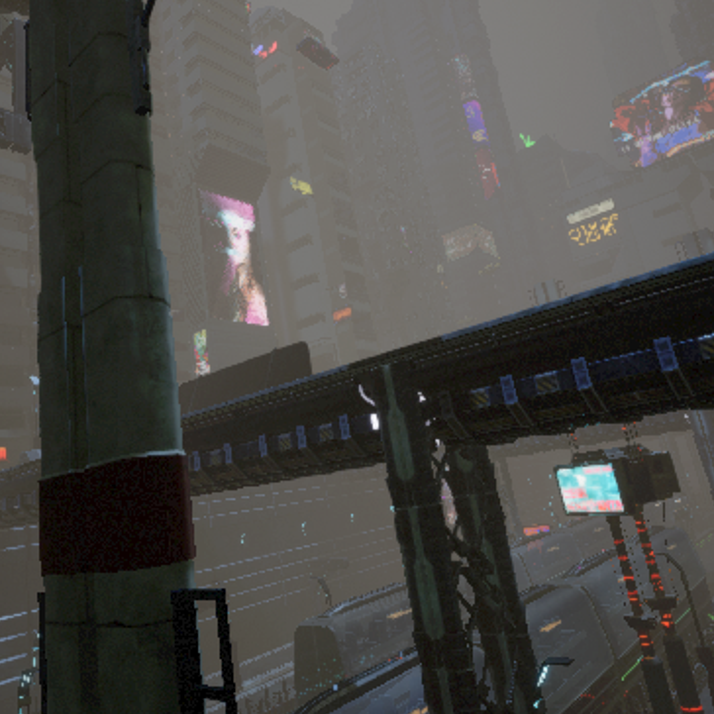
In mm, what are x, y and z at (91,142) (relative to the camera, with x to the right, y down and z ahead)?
(-3393, -2739, 7503)

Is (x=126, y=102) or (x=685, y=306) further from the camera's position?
(x=685, y=306)

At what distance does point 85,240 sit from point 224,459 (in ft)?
33.8

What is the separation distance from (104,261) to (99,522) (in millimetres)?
2910

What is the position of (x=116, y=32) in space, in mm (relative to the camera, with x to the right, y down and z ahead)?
(-3119, -4205, 7565)

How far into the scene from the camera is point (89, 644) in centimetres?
686

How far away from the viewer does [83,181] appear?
24.8 feet

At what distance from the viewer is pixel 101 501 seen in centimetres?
664

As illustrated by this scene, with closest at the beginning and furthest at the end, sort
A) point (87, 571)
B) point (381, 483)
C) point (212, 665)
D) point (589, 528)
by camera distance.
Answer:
point (87, 571) → point (212, 665) → point (589, 528) → point (381, 483)

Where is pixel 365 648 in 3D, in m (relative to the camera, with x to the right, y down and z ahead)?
(0.19, 11.91, 27.01)

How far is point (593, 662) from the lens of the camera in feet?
83.0

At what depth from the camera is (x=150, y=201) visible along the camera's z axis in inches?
292

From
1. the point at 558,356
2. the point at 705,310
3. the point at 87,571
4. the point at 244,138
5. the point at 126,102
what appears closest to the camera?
the point at 87,571

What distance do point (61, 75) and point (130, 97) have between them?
163cm

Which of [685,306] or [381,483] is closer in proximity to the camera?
[685,306]

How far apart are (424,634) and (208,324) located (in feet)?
166

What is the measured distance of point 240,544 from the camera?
4317 centimetres

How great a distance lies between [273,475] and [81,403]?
9.66 meters

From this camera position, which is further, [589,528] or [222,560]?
[589,528]

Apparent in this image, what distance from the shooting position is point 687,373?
10636 mm

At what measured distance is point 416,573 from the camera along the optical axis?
13.1 meters

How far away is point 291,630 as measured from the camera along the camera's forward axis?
45.0m

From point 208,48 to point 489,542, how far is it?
66638 millimetres
